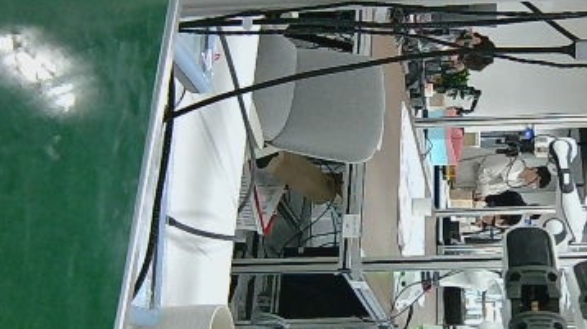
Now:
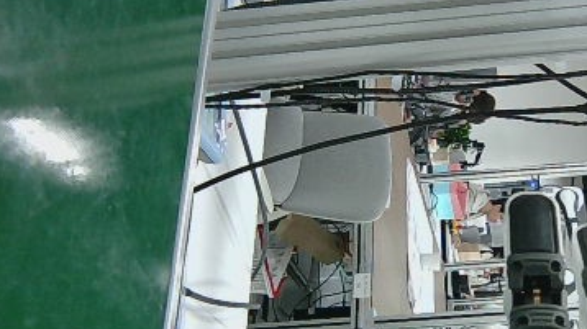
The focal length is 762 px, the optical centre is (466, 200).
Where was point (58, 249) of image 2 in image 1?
[15, 154]
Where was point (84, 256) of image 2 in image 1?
[44, 163]
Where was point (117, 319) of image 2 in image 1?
[79, 230]
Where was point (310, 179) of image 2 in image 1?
[302, 116]
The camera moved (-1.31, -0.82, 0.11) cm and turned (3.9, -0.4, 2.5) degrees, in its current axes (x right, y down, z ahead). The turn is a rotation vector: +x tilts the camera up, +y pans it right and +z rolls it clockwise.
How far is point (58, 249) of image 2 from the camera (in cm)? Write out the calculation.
Same point in image 1: (15, 154)
Lens distortion: small
Without the rotation = (15, 154) rotated by (-3.9, 0.4, -2.5) degrees = (22, 225)
Parallax in x = 22 - 58 = -36 px
Pixels from centre = 22 - 466 = -444 px
Depth = (focal length * move right - pixels from centre * move ahead) / parallax = (762 * (-1.31) - (-444) * 0.11) / (-36) = (-998.22 - (-48.84)) / (-36) = -949.38 / (-36) = 26.4 cm
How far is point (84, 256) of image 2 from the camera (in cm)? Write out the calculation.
Same point in image 1: (44, 163)
Lens distortion: small
Without the rotation = (44, 163) rotated by (-3.9, 0.4, -2.5) degrees = (51, 233)
Parallax in x = 51 - 84 = -33 px
Pixels from centre = 51 - 466 = -415 px
Depth = (focal length * move right - pixels from centre * move ahead) / parallax = (762 * (-1.31) - (-415) * 0.11) / (-33) = (-998.22 - (-45.65)) / (-33) = -952.57 / (-33) = 28.9 cm
